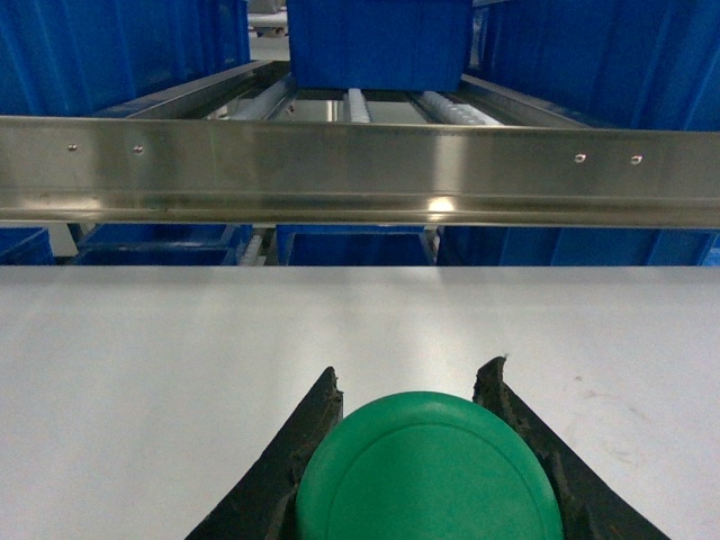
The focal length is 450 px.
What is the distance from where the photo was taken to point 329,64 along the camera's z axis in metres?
0.84

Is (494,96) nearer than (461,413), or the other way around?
(461,413)

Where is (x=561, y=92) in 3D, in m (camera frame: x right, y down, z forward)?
(0.273, -0.260, 0.632)

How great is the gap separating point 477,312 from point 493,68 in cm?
60.0

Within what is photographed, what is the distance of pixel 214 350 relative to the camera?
42.5cm

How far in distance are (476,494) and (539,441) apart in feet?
0.05

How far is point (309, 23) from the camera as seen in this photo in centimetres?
80.0

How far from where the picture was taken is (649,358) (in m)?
0.44

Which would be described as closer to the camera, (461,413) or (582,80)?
(461,413)

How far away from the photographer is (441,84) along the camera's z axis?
2.832 feet

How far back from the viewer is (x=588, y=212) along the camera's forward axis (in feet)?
1.52

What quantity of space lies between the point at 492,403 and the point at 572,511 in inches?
0.91

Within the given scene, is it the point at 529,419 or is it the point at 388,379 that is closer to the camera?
the point at 529,419

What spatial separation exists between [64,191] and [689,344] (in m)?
0.63

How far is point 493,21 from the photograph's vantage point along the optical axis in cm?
85.7

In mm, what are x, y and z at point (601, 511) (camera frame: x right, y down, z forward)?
(32, 32, 62)

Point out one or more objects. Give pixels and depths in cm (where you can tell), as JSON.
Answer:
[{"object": "green button", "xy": [429, 467], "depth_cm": 6.5}, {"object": "blue bin", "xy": [376, 38]}, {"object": "rail", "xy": [360, 169], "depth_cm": 42.7}, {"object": "bench", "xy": [168, 361], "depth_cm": 41.2}]

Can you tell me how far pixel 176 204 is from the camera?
436mm
